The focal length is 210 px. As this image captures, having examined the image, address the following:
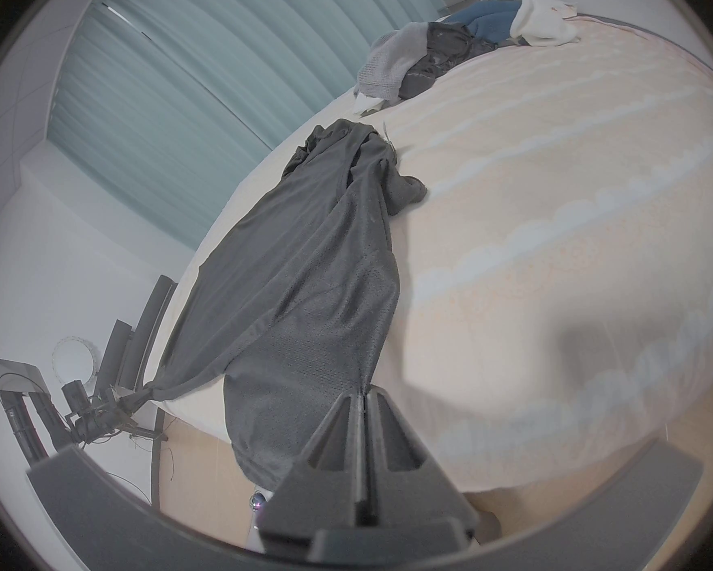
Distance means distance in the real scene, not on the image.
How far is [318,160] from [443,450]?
390mm

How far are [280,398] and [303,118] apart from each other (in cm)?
169.6

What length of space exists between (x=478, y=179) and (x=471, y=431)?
0.146m

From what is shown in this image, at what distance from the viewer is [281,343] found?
14.1 cm

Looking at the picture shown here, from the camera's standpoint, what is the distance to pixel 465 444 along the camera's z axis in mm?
68

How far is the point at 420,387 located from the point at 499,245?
8.0 centimetres

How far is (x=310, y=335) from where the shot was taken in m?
0.128

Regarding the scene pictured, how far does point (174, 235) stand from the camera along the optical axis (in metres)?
1.997

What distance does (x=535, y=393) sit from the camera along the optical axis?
60 mm

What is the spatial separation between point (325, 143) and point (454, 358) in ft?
1.312

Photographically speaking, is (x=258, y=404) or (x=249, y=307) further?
(x=249, y=307)

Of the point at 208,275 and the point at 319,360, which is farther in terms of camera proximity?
the point at 208,275

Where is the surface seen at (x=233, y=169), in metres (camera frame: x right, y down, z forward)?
(-1.069, -0.997, 1.510)

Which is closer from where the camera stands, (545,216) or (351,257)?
(545,216)

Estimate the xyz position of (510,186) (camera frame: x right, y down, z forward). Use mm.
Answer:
(94, -60, 103)

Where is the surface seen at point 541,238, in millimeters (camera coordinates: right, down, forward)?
(90, -22, 80)

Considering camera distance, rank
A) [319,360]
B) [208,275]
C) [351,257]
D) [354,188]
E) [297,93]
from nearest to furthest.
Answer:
[319,360], [351,257], [354,188], [208,275], [297,93]

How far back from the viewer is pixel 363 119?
33.8 cm

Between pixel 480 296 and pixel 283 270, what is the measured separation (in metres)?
0.160

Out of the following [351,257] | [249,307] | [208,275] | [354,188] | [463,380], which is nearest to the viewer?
[463,380]

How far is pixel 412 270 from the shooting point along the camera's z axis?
0.120 metres

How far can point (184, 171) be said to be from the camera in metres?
1.460

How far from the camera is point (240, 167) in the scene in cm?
150.6
